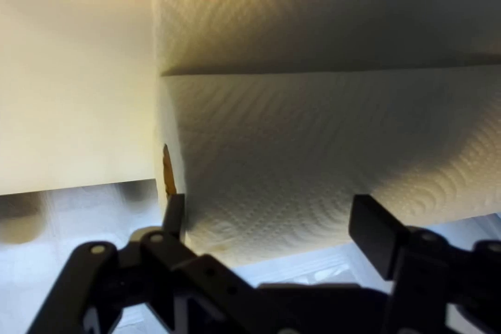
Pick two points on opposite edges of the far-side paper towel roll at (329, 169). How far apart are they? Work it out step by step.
Real size ≈ 10.2 cm
Edge pixels: (327, 72), (332, 244)
Size in the image = √((332 − 327)² + (244 − 72)²) = 172 px
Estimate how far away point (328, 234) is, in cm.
18.4
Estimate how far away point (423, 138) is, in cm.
19.1
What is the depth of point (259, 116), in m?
0.171
